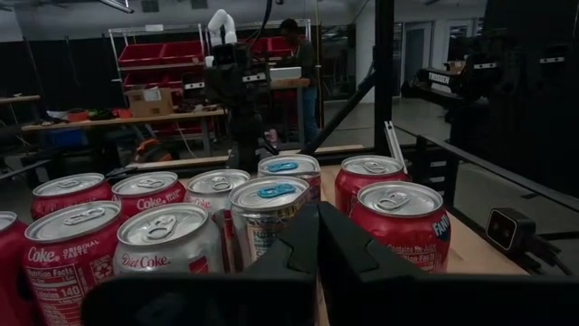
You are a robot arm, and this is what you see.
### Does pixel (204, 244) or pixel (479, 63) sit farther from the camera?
Pixel (479, 63) sits farther back.

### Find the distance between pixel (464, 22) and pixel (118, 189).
Close to 217.7 inches.

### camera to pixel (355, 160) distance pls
It's roughly 11.3 inches from the lens.

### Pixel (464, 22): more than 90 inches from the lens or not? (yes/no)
yes

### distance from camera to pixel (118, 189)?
Close to 9.9 inches.

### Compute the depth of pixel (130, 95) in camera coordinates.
Its depth is about 102.7 inches.

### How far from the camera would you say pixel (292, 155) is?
The camera is 10.8 inches from pixel (292, 155).

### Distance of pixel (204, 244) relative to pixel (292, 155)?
Somewhere around 4.8 inches.

